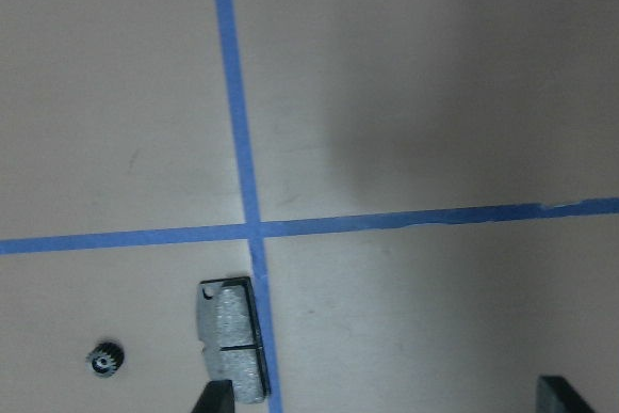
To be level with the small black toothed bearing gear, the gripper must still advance 17.0 centimetres.
